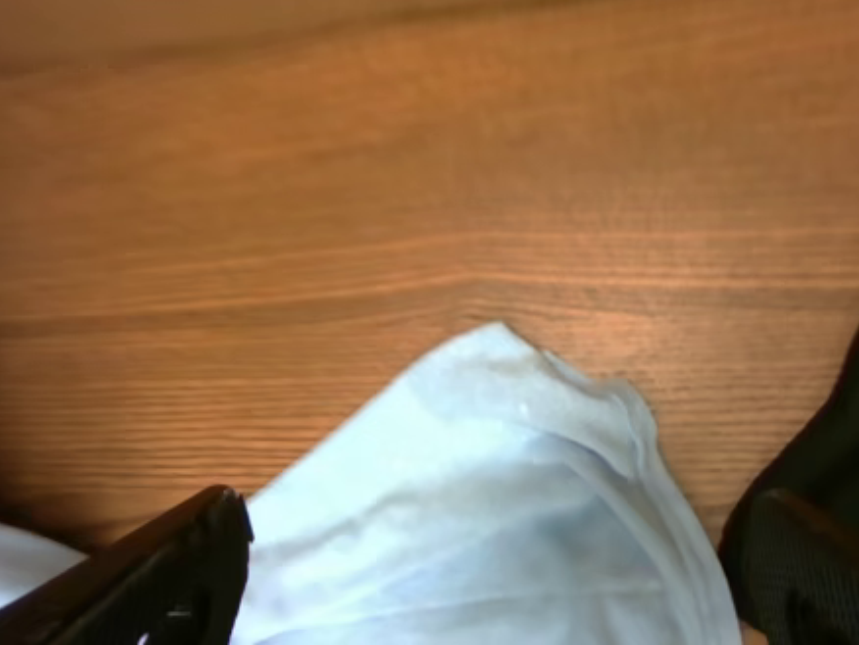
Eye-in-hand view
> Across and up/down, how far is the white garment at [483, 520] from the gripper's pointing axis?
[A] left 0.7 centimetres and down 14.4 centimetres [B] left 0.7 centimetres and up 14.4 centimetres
[A] left 0.7 centimetres and down 14.4 centimetres
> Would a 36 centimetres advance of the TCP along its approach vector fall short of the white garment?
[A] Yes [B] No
[B] No
